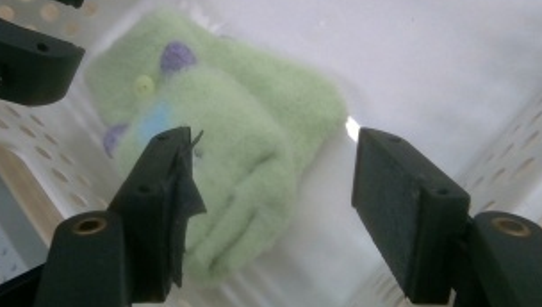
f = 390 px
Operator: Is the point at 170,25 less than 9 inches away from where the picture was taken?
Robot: Yes
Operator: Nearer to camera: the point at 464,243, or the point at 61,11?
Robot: point at 464,243
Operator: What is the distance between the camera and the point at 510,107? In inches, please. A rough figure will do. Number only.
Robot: 7
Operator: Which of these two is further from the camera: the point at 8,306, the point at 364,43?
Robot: point at 364,43
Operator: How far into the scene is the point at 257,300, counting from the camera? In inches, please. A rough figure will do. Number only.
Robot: 7
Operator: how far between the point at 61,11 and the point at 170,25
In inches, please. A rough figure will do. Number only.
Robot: 3
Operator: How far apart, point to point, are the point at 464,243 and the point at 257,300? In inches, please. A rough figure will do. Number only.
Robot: 5
